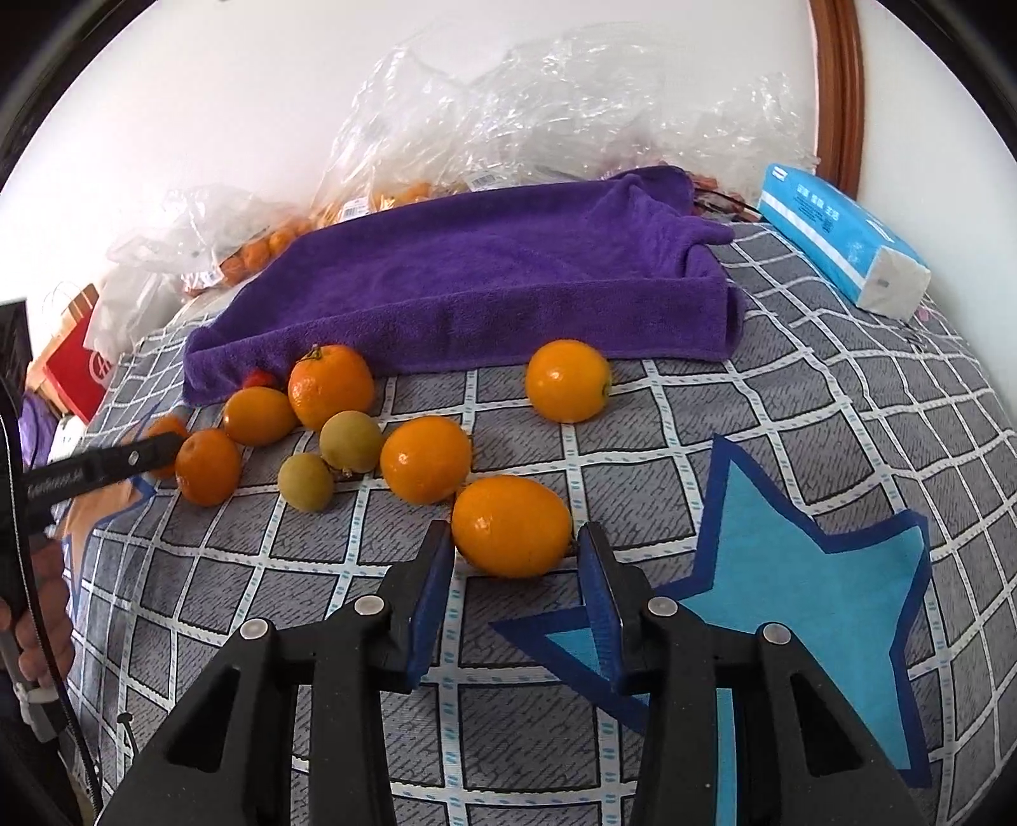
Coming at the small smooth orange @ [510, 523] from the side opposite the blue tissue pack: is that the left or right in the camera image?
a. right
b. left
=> b.
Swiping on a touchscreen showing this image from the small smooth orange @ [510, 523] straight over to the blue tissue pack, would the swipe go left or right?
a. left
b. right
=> b.
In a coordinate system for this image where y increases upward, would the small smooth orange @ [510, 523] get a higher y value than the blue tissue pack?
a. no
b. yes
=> a.
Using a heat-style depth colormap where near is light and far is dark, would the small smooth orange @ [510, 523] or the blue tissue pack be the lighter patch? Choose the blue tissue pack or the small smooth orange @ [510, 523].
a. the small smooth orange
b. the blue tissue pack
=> a.
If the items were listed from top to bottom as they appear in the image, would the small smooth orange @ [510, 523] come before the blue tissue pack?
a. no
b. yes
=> a.
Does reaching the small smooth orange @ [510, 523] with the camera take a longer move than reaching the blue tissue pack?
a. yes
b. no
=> b.
